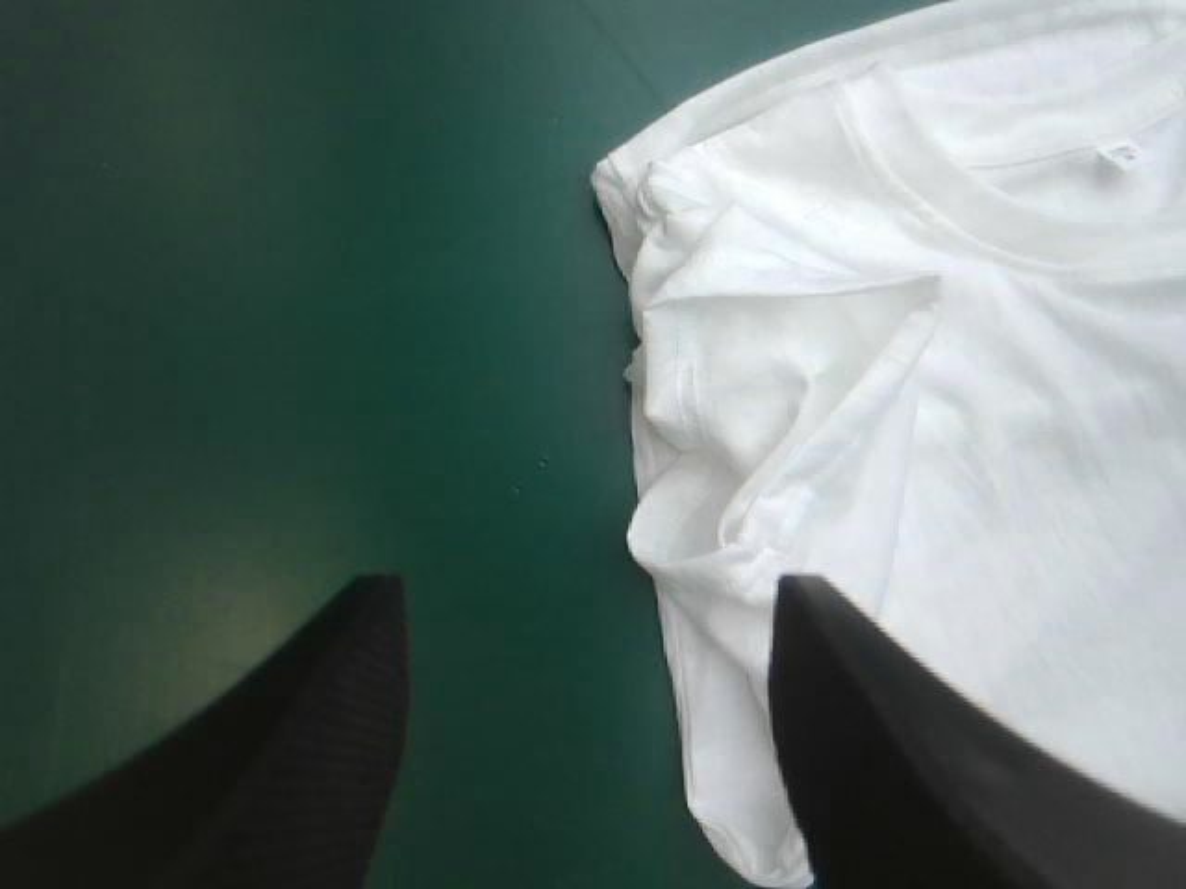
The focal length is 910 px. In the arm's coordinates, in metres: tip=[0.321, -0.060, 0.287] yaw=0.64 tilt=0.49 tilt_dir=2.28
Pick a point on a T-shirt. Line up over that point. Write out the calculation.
T-shirt: pixel (899, 249)
Where the gripper would land: (613, 557)
Gap right in the picture: about 0.106 m
Gap up in the picture: about 0.108 m
Picture right, in the arm's axes = (cos(yaw), sin(yaw)) = (cos(0.64), sin(0.64)) = (0.802, 0.597)
Picture up, in the arm's axes = (-sin(yaw), cos(yaw)) = (-0.597, 0.802)
Move = gap right * picture right + gap up * picture up = 0.106 * (0.802, 0.597) + 0.108 * (-0.597, 0.802) = (0.021, 0.150) m
New position = tip + move = (0.321, -0.060) + (0.021, 0.150) = (0.342, 0.090) m
Distance to move = sqrt(0.021^2 + 0.150^2) = 0.151 m
Lined up before the move (within 0.02 m)? 0.151 >= 0.02, so no
